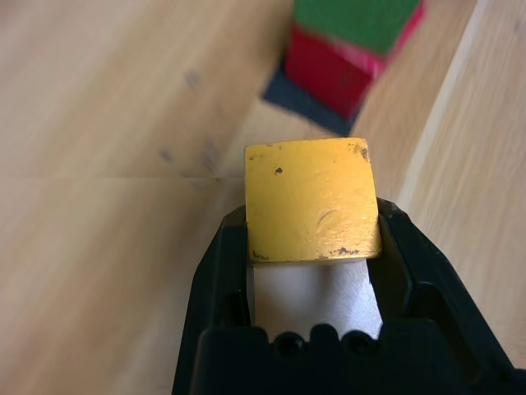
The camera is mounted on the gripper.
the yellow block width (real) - 4.1 centimetres
